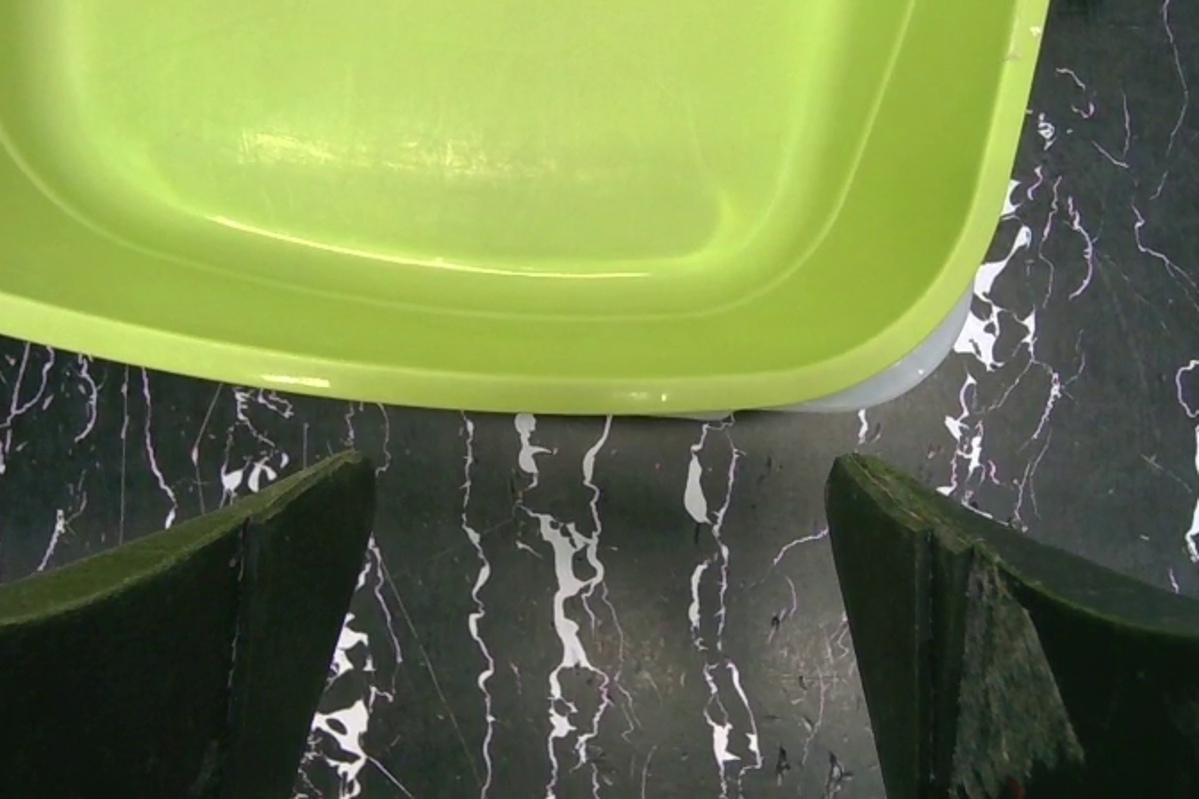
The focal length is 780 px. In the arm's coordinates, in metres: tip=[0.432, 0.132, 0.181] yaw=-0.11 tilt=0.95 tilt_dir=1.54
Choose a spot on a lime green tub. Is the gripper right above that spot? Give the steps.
Lime green tub: at (475, 175)
Where the gripper would land: (654, 448)
Gap right in the image ≈ -0.050 m
Gap up in the image ≈ 0.086 m
Image right, in the arm's axes = (cos(yaw), sin(yaw)) = (cos(-0.11), sin(-0.11)) = (0.994, -0.110)
Image up, in the arm's axes = (-sin(yaw), cos(yaw)) = (0.110, 0.994)
Move = gap right × image right + gap up × image up = -0.050 × (0.994, -0.110) + 0.086 × (0.110, 0.994) = (-0.040, 0.091) m
Goal = tip + move = (0.432, 0.132) + (-0.040, 0.091) = (0.392, 0.223) m
Distance to move = √((-0.040)² + 0.091²) = 0.099 m
Lined up (within 0.02 m)? 0.099 ≥ 0.02, so no
